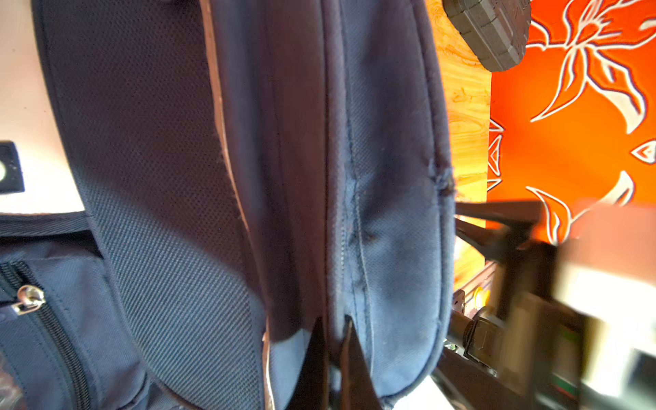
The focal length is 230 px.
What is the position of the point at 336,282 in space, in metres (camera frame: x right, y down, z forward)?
(0.002, 0.029, 0.085)

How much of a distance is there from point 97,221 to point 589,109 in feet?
2.69

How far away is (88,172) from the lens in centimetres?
10.9

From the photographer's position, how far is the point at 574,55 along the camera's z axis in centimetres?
51.5

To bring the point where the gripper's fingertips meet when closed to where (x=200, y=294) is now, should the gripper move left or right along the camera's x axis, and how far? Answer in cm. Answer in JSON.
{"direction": "left", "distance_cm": 6.4}

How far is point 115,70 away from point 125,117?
0.062ft

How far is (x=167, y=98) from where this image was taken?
0.10 metres

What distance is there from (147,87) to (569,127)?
0.79 meters

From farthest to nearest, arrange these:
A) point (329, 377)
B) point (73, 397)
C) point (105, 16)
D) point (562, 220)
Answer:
point (562, 220) → point (73, 397) → point (105, 16) → point (329, 377)

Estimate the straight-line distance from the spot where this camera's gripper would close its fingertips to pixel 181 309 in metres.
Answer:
0.08

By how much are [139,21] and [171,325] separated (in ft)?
0.43

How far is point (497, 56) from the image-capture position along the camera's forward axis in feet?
1.61

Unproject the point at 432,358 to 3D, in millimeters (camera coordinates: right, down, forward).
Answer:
(49, 73, 112)

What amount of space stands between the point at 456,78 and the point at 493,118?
25.9 centimetres

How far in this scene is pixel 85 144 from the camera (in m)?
0.11

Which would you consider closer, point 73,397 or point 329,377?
point 329,377

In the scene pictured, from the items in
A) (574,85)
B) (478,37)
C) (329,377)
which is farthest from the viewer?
(574,85)

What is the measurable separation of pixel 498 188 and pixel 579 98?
9.88 inches

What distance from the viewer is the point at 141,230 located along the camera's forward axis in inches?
4.41

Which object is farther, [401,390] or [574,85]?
[574,85]

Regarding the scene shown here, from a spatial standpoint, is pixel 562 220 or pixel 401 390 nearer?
pixel 401 390

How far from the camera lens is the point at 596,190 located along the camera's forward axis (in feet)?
1.72

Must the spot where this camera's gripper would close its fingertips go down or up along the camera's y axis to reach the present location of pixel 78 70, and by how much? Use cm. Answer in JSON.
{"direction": "up", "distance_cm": 10.5}

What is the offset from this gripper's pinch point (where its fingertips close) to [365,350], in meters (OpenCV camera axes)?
(0.017, 0.017, 0.016)

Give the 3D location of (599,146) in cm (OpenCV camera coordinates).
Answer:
(59.3, -10.7, 50.8)

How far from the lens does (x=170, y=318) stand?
11.2cm

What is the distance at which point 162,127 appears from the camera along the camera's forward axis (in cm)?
10.6
